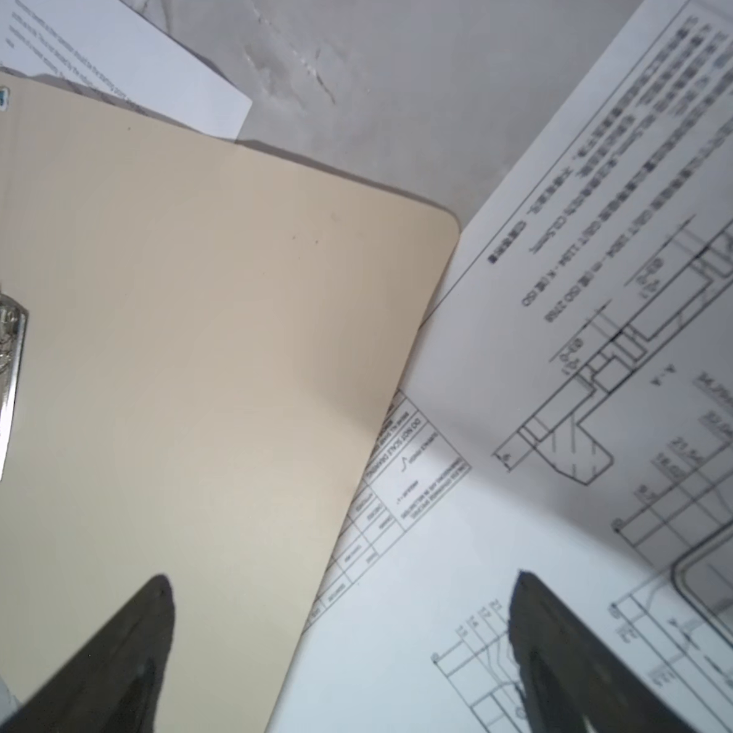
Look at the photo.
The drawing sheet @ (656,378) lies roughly 3.6 inches from the fingertips.
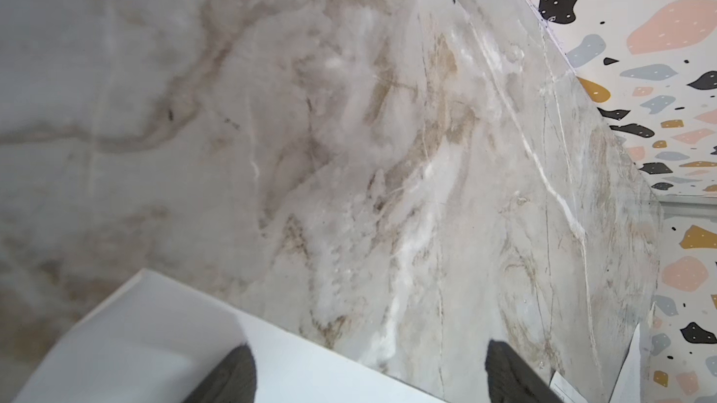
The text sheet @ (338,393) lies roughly 1.4 inches from the fingertips.
